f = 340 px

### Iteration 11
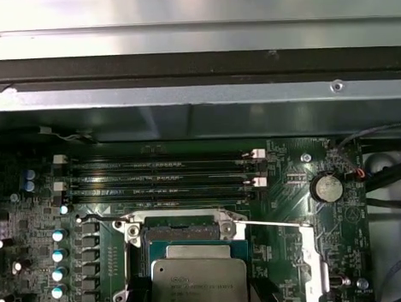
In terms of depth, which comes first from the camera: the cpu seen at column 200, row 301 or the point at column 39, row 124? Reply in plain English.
The cpu seen at column 200, row 301 is the nearer one.
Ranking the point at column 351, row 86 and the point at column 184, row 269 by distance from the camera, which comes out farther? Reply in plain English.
The point at column 184, row 269 is deeper.
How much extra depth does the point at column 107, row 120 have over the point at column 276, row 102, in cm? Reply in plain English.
8 cm more distance.

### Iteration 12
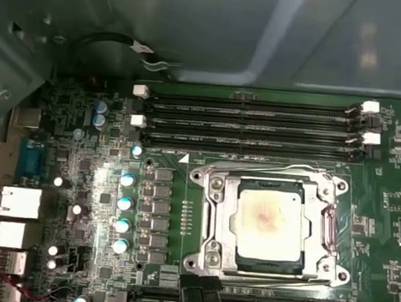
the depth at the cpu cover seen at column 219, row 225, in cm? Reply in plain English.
21 cm or so.
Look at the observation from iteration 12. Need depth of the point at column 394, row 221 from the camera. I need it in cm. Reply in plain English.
I'd say 23 cm.
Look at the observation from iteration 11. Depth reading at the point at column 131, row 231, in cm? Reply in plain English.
25 cm, roughly.
